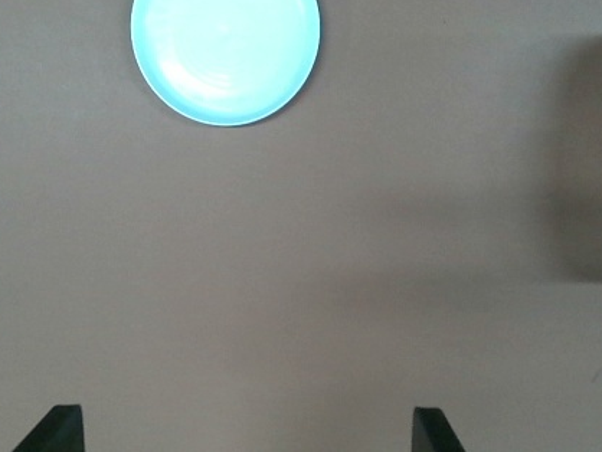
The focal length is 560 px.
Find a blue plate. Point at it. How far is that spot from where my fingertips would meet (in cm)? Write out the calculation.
Where the fingertips would meet: at (247, 438), depth ≈ 16.4 cm
Blue plate: at (225, 13), depth ≈ 55.5 cm
Ahead = object depth - fingertip depth = 55.5 - 16.4 = 39.1 cm
Right of the fingertips ≈ -4.7 cm
Down from the fingertips ≈ -27.6 cm
Total distance = sqrt(ahead^2 + right^2 + down^2) = sqrt(39.1^2 + (-4.7)^2 + (-27.6)^2) = 48.1 cm
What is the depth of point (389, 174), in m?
0.584
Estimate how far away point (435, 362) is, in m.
0.618
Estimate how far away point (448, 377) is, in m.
0.620
